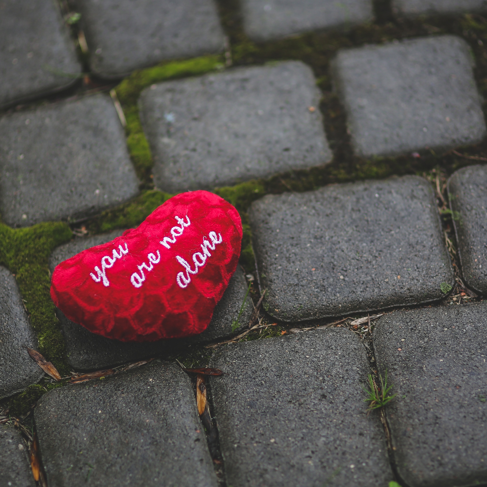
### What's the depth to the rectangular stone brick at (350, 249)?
0.377 meters

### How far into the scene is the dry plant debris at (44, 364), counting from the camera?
0.357 meters

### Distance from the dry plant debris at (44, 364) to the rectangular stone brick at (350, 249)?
0.199 meters

